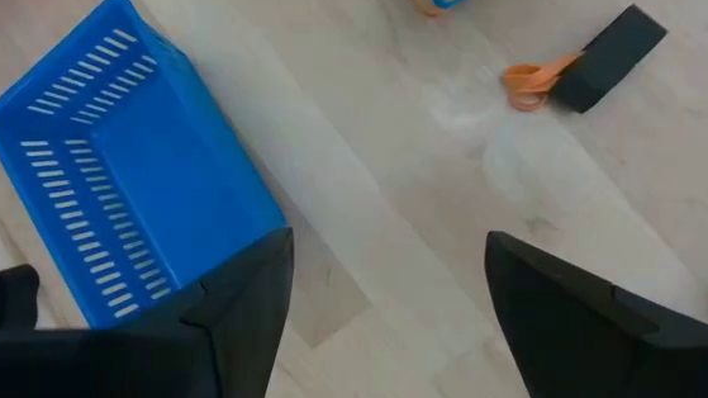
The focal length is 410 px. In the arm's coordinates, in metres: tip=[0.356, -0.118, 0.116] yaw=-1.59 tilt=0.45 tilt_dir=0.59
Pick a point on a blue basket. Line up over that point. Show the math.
Blue basket: pixel (143, 192)
Where the gripper would land: (433, 211)
Error right in the picture: about -0.184 m
Error up in the picture: about 0.009 m
Picture right, in the arm's axes = (cos(yaw), sin(yaw)) = (cos(-1.59), sin(-1.59)) = (-0.019, -1.000)
Picture up, in the arm's axes = (-sin(yaw), cos(yaw)) = (1.000, -0.019)
Move = error right * picture right + error up * picture up = -0.184 * (-0.019, -1.000) + 0.009 * (1.000, -0.019) = (0.012, 0.184) m
Goal = tip + move = (0.356, -0.118) + (0.012, 0.184) = (0.368, 0.066) m
Distance to move = sqrt(0.012^2 + 0.184^2) = 0.184 m
Lined up before moving (within 0.02 m)? 0.184 >= 0.02, so no
